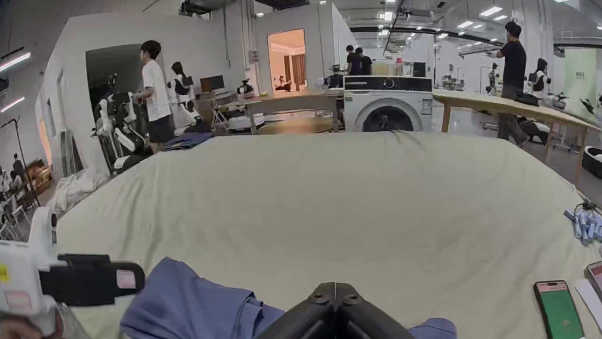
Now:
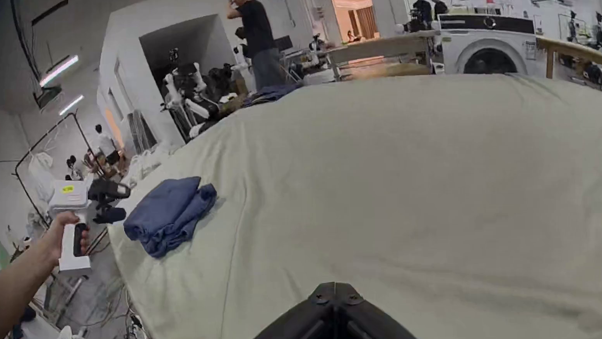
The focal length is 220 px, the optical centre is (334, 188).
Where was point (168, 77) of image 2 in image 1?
[103, 102]
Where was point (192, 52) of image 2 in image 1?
[129, 78]
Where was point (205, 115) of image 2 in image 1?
[131, 148]
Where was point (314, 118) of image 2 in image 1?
[211, 172]
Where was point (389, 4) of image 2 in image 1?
[321, 54]
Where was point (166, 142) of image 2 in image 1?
[92, 169]
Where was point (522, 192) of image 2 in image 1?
[332, 237]
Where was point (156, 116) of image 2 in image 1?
[86, 141]
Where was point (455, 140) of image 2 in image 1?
[302, 197]
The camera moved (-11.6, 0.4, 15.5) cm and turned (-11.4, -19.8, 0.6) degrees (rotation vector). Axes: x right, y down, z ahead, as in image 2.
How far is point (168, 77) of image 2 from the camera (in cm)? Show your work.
Match in image 1: (103, 102)
Lens distortion: too large to triangulate
Depth by eye ≈ 207.1 cm
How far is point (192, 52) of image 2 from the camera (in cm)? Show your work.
Match in image 1: (129, 78)
Lens distortion: too large to triangulate
Depth by eye ≈ 424.8 cm
